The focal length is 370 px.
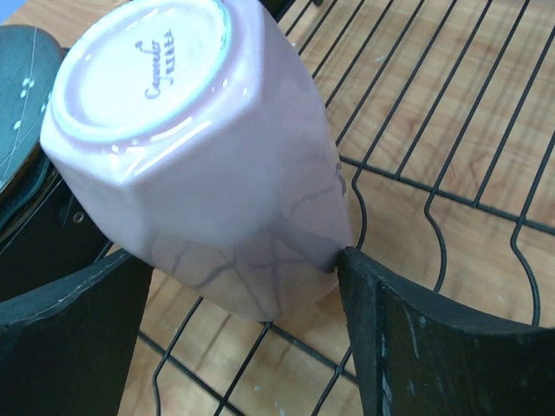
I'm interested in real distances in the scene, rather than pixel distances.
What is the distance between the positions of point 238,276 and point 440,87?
7.22 inches

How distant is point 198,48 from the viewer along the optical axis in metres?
0.083

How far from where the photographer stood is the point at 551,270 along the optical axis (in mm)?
169

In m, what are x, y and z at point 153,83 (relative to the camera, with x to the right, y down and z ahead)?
(-0.028, -0.028, 0.083)

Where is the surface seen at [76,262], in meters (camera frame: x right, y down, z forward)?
(-0.109, 0.029, 0.195)

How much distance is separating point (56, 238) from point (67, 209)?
17 mm

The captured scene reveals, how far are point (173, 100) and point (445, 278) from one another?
15.4 centimetres

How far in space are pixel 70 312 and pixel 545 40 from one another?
0.274 m

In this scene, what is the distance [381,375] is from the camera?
0.097 metres

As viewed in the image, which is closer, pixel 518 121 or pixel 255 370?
pixel 255 370

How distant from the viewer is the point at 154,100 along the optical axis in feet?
0.261

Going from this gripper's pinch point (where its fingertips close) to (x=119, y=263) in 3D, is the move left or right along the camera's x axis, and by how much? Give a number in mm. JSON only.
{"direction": "left", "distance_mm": 37}

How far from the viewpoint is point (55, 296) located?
0.086 m

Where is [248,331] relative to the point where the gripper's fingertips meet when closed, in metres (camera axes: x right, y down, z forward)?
(-0.002, 0.046, 0.042)

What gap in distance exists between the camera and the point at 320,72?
10.01 inches

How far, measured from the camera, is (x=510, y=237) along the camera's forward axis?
180 mm

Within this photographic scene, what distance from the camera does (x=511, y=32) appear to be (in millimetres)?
229

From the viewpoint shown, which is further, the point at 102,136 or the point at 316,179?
the point at 316,179

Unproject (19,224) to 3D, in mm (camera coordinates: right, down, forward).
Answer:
(-159, 10, 219)

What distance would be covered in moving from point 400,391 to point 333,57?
22.6 centimetres

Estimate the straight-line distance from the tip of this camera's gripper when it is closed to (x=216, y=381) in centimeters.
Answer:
7.9

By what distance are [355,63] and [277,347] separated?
18.5 centimetres

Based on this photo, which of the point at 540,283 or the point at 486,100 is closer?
the point at 540,283

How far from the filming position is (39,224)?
168mm

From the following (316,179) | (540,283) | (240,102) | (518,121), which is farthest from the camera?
(518,121)

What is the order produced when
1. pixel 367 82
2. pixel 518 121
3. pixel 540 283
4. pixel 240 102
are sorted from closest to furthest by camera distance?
pixel 240 102
pixel 540 283
pixel 518 121
pixel 367 82

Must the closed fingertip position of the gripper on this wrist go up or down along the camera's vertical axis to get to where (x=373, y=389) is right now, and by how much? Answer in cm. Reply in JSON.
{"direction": "down", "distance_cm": 3.3}
